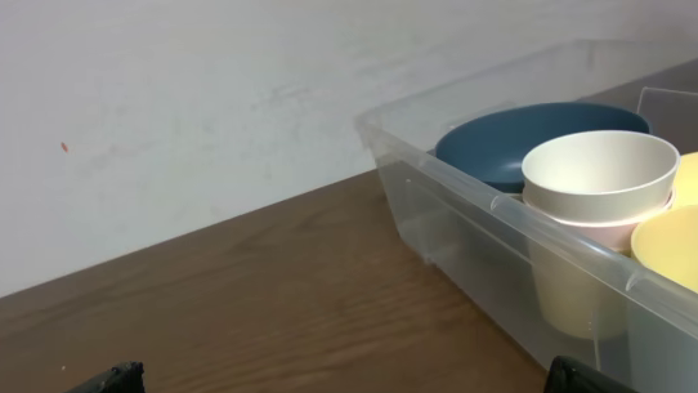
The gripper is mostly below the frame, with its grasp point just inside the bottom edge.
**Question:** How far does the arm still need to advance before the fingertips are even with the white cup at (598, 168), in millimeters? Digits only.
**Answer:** 175

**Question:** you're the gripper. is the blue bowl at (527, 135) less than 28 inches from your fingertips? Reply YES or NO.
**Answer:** YES

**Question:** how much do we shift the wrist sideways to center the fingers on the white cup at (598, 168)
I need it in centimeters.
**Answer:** 16.0 to the right

